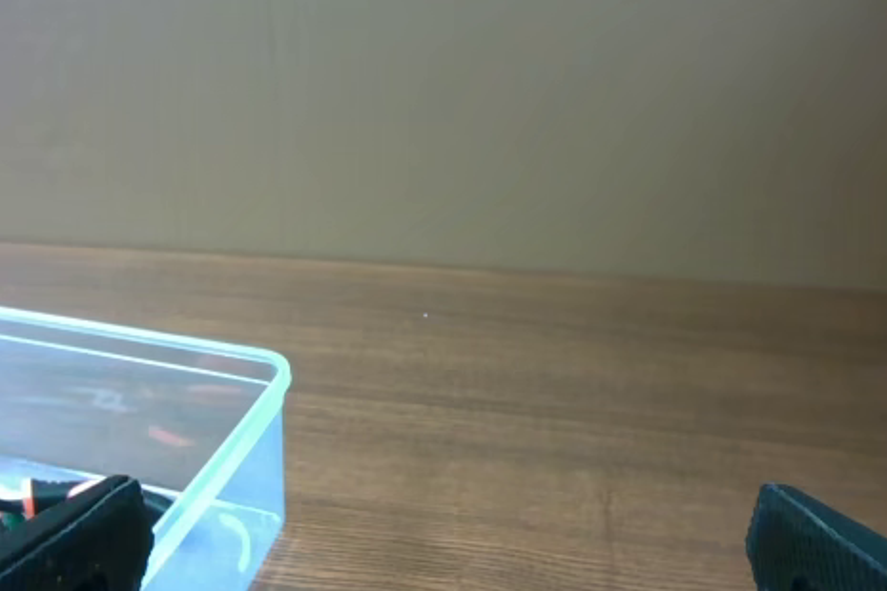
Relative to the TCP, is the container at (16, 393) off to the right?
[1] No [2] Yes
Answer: 1
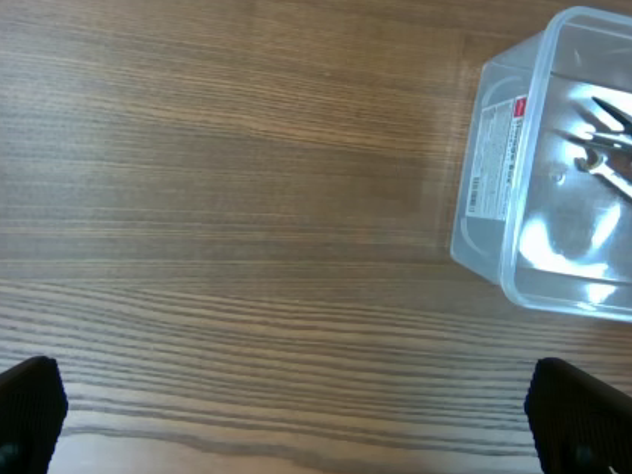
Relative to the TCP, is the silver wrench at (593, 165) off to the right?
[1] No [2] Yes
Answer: 2
